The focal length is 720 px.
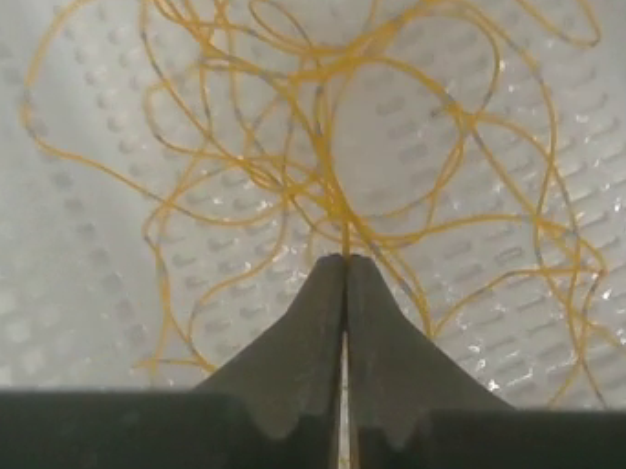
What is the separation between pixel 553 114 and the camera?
0.788 ft

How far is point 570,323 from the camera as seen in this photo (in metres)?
0.250

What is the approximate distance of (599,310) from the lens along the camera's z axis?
248mm

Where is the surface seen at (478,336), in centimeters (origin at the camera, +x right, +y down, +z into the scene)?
(6.0, 3.7, 25.7)

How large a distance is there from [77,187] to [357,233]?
4.10 inches

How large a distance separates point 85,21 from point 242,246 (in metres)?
0.102

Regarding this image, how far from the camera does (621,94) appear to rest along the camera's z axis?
235 mm

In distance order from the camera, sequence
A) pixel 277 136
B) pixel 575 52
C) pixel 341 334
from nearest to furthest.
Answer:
1. pixel 341 334
2. pixel 575 52
3. pixel 277 136

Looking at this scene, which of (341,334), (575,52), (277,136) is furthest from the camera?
(277,136)

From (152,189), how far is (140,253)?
0.97 inches

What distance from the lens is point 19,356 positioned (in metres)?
0.223

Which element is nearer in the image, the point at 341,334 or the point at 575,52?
the point at 341,334

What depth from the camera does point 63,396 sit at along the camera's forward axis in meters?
0.035

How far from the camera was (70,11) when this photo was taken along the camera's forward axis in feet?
0.871

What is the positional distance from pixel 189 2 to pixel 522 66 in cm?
12.1

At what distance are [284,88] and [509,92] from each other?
0.261 ft

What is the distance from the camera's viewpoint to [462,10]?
240 mm

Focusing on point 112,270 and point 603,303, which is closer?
point 603,303

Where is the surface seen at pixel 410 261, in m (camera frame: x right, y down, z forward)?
(0.036, 0.009, 0.257)

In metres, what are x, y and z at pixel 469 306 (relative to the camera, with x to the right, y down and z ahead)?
(0.057, 0.026, 0.256)

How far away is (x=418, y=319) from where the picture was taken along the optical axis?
0.260m

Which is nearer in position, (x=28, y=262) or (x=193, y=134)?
(x=28, y=262)

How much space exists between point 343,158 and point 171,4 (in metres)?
0.084
